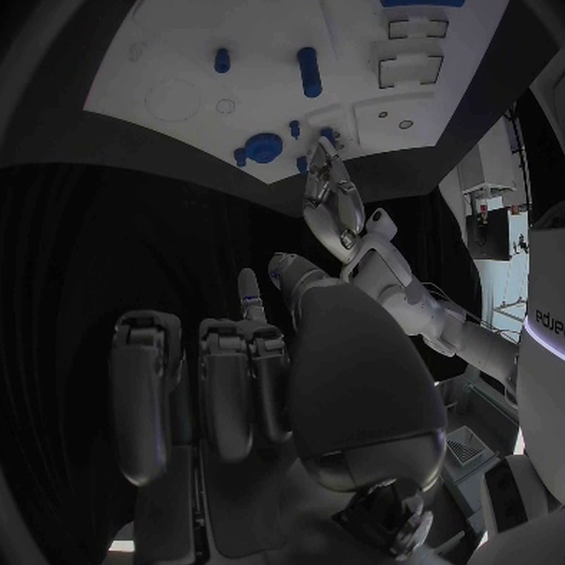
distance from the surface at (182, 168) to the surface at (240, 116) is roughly 15.4cm
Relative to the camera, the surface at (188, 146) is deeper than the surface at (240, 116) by 3.5cm.
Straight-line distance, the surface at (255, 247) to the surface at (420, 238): 114.4cm.
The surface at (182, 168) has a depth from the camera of 31.0cm.
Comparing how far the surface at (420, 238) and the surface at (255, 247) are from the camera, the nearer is the surface at (255, 247).
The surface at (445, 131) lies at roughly 22.9cm from the camera.
